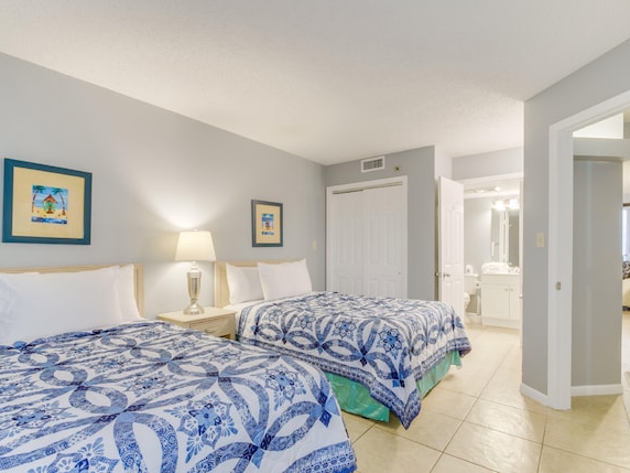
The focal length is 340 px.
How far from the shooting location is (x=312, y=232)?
5018 mm

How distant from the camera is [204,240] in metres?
3.19

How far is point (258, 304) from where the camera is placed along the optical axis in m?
3.36

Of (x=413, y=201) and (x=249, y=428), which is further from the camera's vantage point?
(x=413, y=201)

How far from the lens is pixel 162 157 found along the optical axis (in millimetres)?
3241

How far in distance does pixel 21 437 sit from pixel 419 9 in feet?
7.99

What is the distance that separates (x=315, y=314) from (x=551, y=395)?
193 centimetres

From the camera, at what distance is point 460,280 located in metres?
4.51

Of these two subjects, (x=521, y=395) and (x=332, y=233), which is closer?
(x=521, y=395)

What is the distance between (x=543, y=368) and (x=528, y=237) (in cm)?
106

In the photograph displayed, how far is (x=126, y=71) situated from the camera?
2544 millimetres

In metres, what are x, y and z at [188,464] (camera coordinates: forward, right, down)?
(1.08, -0.39, 0.71)

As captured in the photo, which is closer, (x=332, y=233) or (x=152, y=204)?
(x=152, y=204)

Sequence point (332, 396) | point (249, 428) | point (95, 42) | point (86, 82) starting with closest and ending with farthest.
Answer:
point (249, 428)
point (332, 396)
point (95, 42)
point (86, 82)

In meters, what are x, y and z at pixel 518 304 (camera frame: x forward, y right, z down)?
(4.86, 2.95, 0.99)

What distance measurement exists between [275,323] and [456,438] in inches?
62.7

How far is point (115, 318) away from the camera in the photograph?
2.36m

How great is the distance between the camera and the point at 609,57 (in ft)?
7.10

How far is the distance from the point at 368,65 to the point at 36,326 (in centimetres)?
267

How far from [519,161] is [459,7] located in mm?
2962

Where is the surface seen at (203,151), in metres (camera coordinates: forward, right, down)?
(3.59, -1.16, -0.89)

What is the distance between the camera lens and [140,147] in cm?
307

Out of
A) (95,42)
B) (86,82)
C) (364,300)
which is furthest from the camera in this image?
(364,300)
